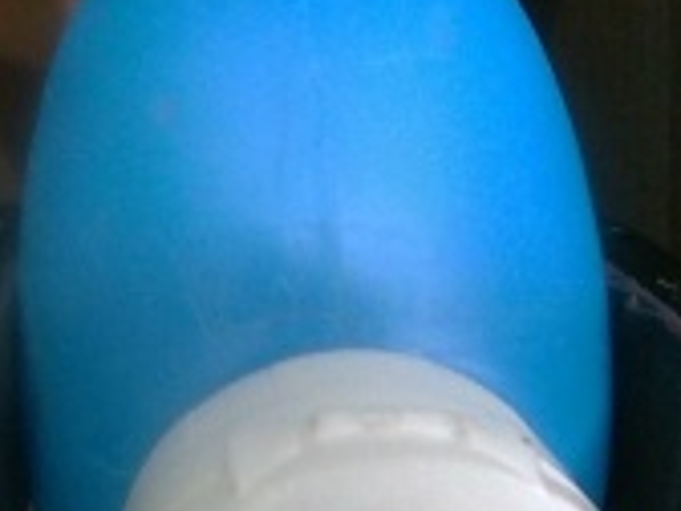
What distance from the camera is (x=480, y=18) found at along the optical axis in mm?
83

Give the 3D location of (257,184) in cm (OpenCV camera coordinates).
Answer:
(-0.7, -0.6, 7.3)

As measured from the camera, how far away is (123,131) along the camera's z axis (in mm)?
76

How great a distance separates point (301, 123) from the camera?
0.07 m

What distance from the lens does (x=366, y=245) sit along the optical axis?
74mm

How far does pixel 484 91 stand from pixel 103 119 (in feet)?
0.11

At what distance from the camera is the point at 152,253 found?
0.07m

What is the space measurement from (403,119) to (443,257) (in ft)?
0.04

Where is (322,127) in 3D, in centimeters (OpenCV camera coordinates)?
(-0.2, -1.1, 7.5)

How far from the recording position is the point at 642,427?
3.46 inches

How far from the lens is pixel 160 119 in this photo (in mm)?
75

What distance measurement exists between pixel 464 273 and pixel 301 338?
1.5 centimetres

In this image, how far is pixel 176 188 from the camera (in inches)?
2.90

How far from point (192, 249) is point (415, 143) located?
0.069ft

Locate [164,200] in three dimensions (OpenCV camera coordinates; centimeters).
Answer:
(-1.5, -0.5, 7.4)

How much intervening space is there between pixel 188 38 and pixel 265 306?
0.03 meters

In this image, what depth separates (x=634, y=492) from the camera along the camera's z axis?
0.09m

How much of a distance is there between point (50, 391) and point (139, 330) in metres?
0.01
